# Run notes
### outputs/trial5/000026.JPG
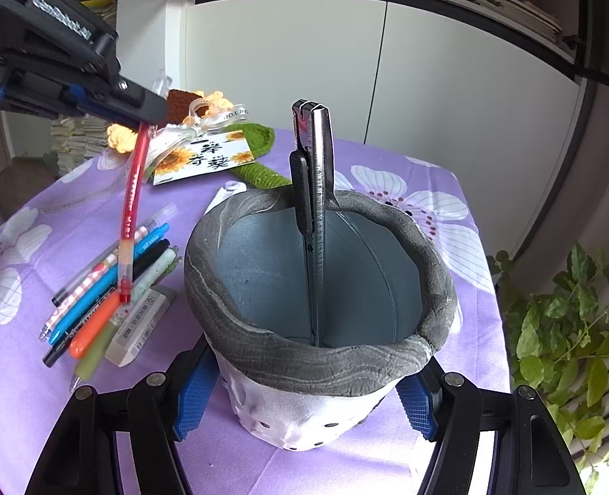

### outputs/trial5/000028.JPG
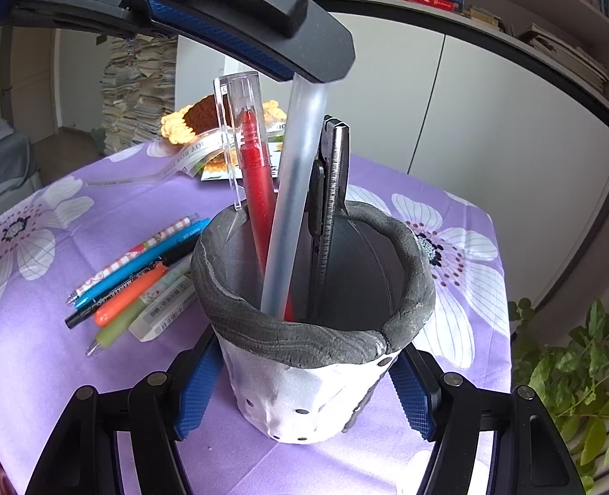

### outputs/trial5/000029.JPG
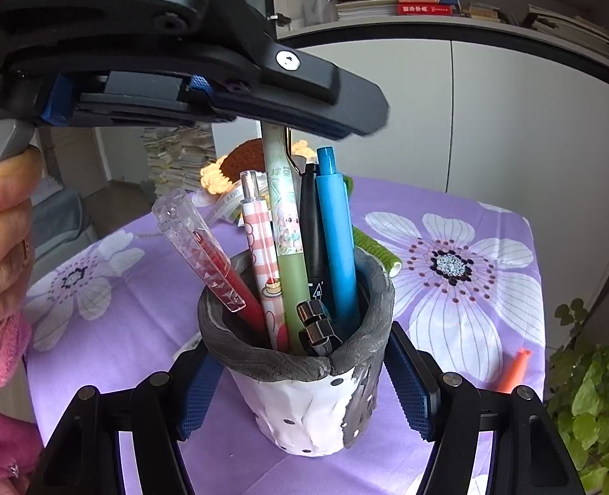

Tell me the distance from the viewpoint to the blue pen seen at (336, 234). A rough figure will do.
4 in
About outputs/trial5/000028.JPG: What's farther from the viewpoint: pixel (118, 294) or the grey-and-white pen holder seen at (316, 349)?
pixel (118, 294)
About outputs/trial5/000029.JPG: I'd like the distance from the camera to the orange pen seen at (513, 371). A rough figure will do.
5 in
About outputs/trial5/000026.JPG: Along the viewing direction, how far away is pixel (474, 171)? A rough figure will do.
23 in
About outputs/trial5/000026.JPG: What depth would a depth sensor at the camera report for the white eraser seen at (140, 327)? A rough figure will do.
5 in
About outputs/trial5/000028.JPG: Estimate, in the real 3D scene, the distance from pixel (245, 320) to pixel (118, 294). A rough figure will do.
6 in
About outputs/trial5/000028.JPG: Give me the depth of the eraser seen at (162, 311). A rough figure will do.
6 in
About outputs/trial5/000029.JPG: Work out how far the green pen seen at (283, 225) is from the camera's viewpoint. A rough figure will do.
4 in
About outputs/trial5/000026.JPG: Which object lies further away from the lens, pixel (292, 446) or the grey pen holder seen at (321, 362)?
pixel (292, 446)
